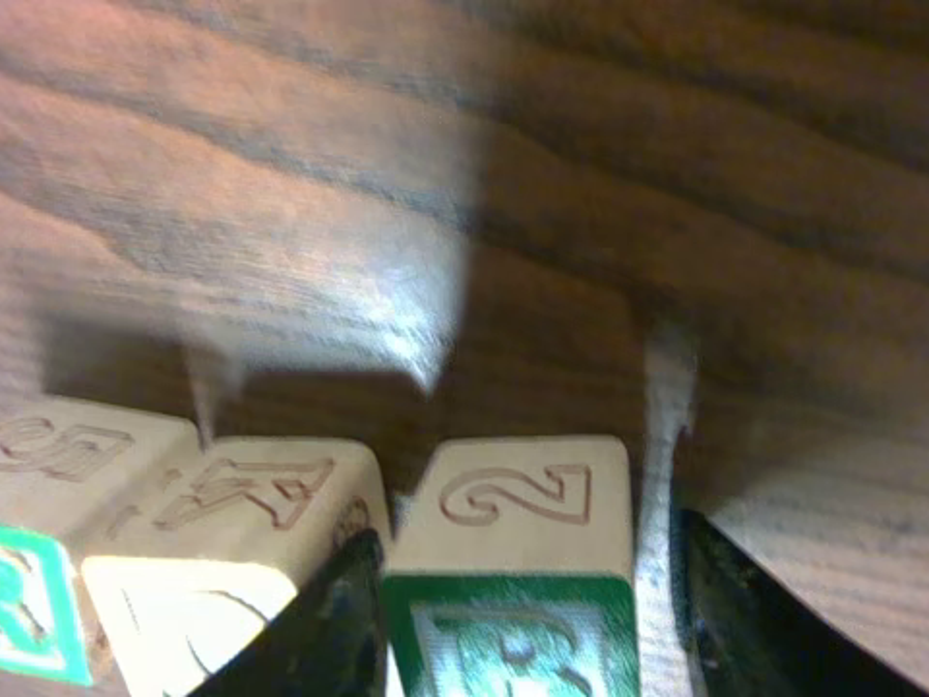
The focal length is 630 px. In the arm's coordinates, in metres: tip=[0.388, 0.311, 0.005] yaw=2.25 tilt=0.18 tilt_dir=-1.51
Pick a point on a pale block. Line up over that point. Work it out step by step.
Pale block: pixel (8, 496)
Going straight down, the gripper lands at: (511, 576)
Offset right in the picture ≈ -0.068 m
Offset up in the picture ≈ 0.016 m
Picture right, in the arm's axes = (cos(yaw), sin(yaw)) = (cos(2.25), sin(2.25)) = (-0.628, 0.778)
Picture up, in the arm's axes = (-sin(yaw), cos(yaw)) = (-0.778, -0.628)
Move = offset right × picture right + offset up × picture up = -0.068 × (-0.628, 0.778) + 0.016 × (-0.778, -0.628) = (0.030, -0.063) m
Target = tip + move = (0.388, 0.311) + (0.030, -0.063) = (0.418, 0.248) m
Length of the move = √(0.030² + (-0.063)²) = 0.070 m
Lined up to begin with (within 0.02 m)? 0.070 ≥ 0.02, so no
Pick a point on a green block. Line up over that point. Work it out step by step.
Green block: pixel (500, 636)
Going straight down, the gripper lands at: (511, 576)
Offset right in the picture ≈ 0.001 m
Offset up in the picture ≈ 0.007 m (measured in the arm's xy plane; from this camera angle, the point appears below the landing spot)
Picture right, in the arm's axes = (cos(yaw), sin(yaw)) = (cos(2.25), sin(2.25)) = (-0.628, 0.778)
Picture up, in the arm's axes = (-sin(yaw), cos(yaw)) = (-0.778, -0.628)
Move = offset right × picture right + offset up × picture up = 0.001 × (-0.628, 0.778) + 0.007 × (-0.778, -0.628) = (-0.006, -0.004) m
Target = tip + move = (0.388, 0.311) + (-0.006, -0.004) = (0.382, 0.307) m
Length of the move = √((-0.006)² + (-0.004)²) = 0.007 m
Lined up to begin with (within 0.02 m)? 0.007 < 0.02, so yes
